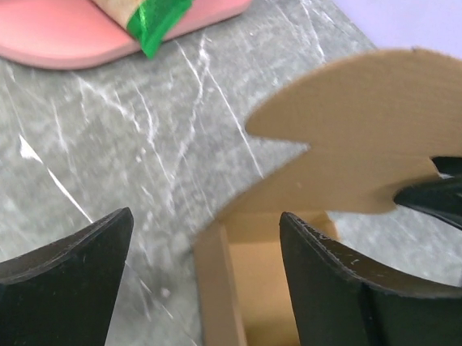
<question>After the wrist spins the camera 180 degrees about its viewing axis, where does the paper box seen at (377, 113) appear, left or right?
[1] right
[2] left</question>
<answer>[2] left</answer>
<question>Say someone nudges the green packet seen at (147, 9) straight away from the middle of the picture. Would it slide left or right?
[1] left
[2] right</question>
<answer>[1] left</answer>
